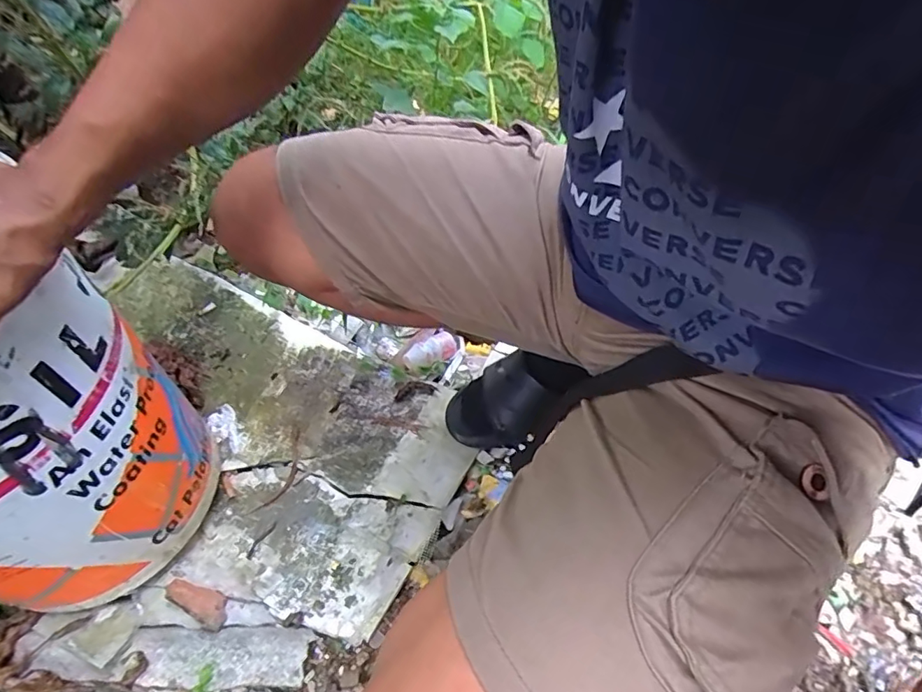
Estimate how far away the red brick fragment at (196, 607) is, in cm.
54.3
